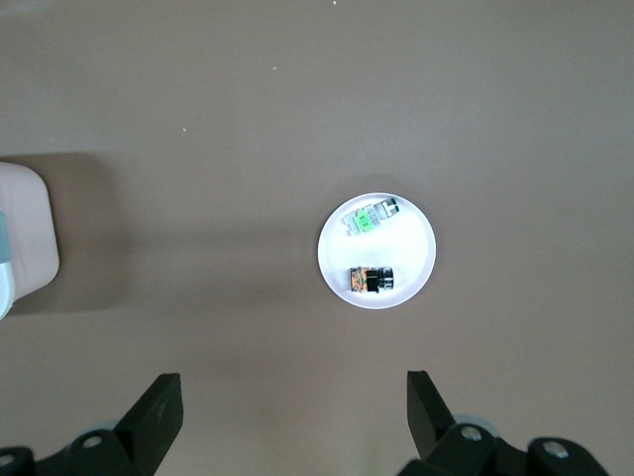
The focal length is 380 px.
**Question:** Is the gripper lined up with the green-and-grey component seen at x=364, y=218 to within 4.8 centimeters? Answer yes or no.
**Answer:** No.

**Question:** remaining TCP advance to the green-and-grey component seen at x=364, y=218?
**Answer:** About 42.3 centimeters.

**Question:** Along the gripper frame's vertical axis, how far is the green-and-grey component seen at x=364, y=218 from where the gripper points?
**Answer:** 4.3 centimeters up.

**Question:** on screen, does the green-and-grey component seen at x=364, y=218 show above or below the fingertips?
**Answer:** Above.

